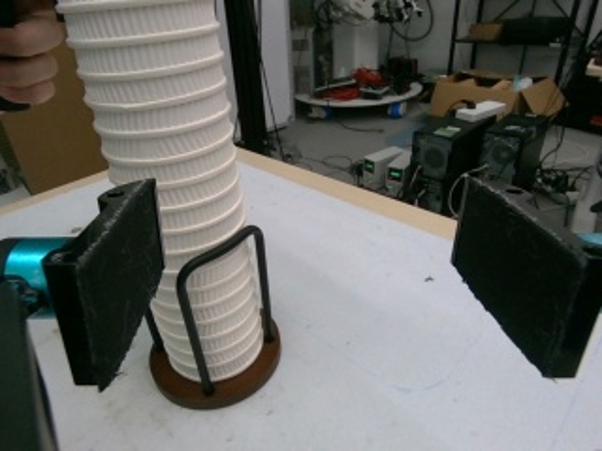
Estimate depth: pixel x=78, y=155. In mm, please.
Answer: 1837
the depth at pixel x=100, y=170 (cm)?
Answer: 191.5
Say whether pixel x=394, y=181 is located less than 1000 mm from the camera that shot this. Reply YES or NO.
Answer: NO.
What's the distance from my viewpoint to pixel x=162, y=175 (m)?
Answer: 0.213
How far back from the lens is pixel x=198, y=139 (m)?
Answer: 0.213
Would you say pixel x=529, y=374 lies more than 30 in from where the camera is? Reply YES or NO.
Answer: NO.
